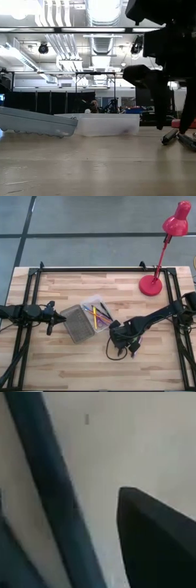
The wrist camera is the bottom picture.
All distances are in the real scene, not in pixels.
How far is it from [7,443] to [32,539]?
29 mm

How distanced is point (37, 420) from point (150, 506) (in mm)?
40

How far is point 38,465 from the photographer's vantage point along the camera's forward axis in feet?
0.389

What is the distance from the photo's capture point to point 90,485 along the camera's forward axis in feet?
0.415

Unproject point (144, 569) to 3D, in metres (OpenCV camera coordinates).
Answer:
(0.009, 0.016, 0.095)

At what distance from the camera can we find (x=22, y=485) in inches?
4.75

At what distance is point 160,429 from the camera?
5.08 inches

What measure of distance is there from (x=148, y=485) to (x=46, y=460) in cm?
3.3

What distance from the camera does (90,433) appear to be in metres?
0.123

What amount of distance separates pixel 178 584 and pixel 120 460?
0.053 metres

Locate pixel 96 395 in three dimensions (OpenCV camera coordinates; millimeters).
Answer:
(-1, -27, 121)

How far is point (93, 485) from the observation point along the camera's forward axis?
127mm

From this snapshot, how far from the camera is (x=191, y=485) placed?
13.6 centimetres

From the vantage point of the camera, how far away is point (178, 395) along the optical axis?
0.128 metres

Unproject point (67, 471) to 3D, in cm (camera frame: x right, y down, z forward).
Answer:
(-0.9, -0.5, 12.2)

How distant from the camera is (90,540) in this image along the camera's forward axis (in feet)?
0.422
